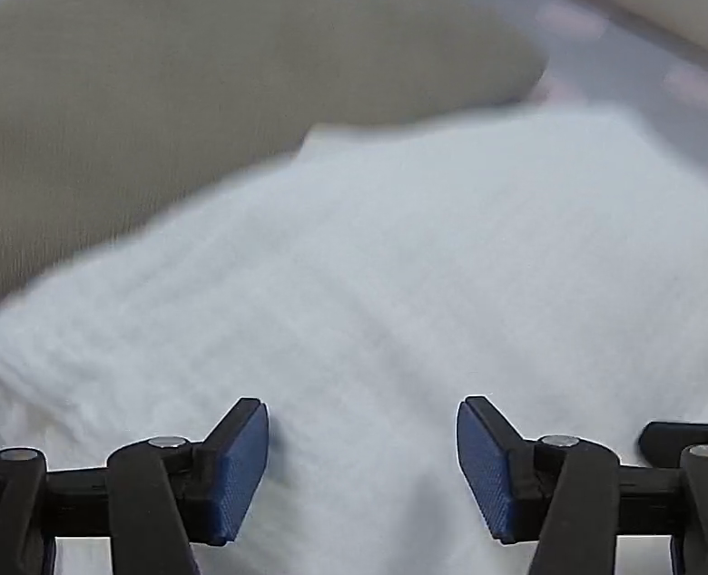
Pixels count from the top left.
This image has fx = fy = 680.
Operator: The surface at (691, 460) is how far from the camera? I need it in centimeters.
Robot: About 9.3 cm.
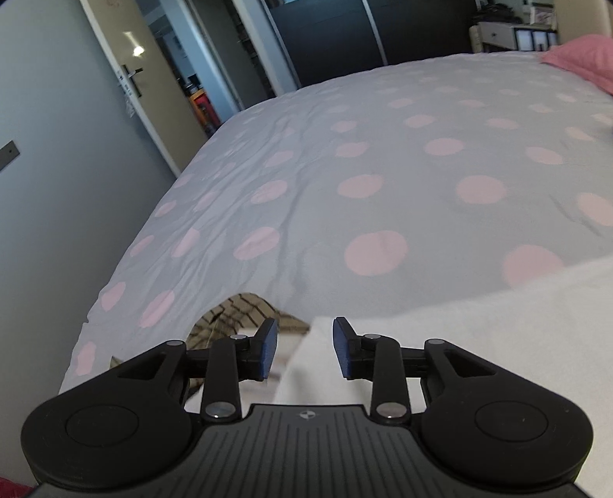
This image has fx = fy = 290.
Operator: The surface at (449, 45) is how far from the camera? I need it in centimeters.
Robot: About 156.8 cm.
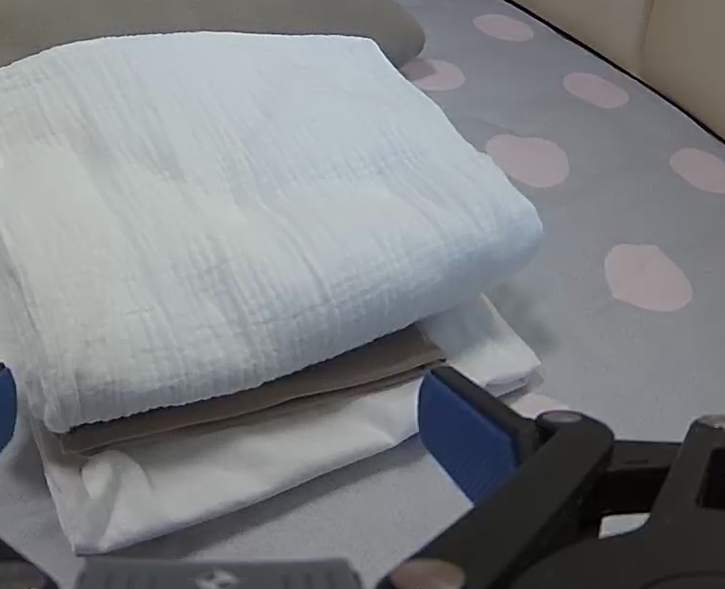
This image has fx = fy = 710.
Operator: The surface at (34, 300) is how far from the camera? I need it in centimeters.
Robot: About 25.6 cm.
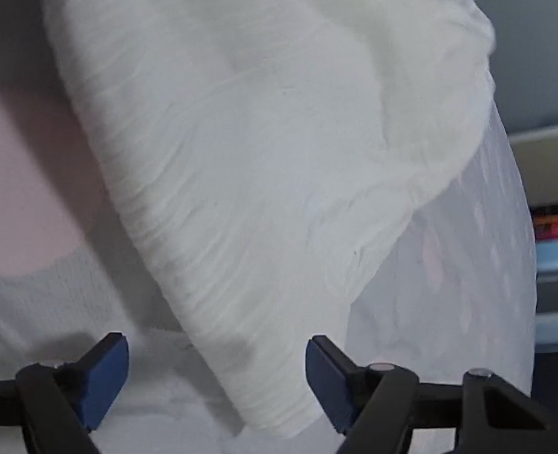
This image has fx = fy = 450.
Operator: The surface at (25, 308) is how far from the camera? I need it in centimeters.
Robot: About 14.3 cm.
